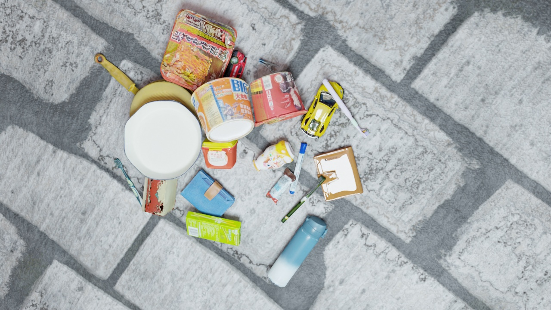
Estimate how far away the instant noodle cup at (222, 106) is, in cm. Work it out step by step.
Edge pixels: (223, 77), (223, 142)
Real size parallel to the image plane: about 16.3 cm
Size in pixels = 142 - 77 = 65 px
Focal length: about 390 px
Depth = focal length * real size / size in pixels = 390 * 16.3 / 65 = 97.8 cm
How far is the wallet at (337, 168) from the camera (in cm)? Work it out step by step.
Edge pixels: (332, 151), (344, 197)
Real size parallel to the image plane: about 12.8 cm
Size in pixels = sqrt((344 - 332)^2 + (197 - 151)^2) = 48 px
Depth = focal length * real size / size in pixels = 390 * 12.8 / 48 = 104.0 cm
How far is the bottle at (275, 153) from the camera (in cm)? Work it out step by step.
Edge pixels: (254, 166), (291, 149)
Real size parallel to the image plane: about 11.0 cm
Size in pixels = sqrt((291 - 254)^2 + (166 - 149)^2) = 41 px
Depth = focal length * real size / size in pixels = 390 * 11.0 / 41 = 104.6 cm
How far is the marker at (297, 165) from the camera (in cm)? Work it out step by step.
Edge pixels: (304, 142), (291, 194)
Real size parallel to the image plane: about 14.7 cm
Size in pixels = sqrt((304 - 291)^2 + (194 - 142)^2) = 54 px
Depth = focal length * real size / size in pixels = 390 * 14.7 / 54 = 106.2 cm
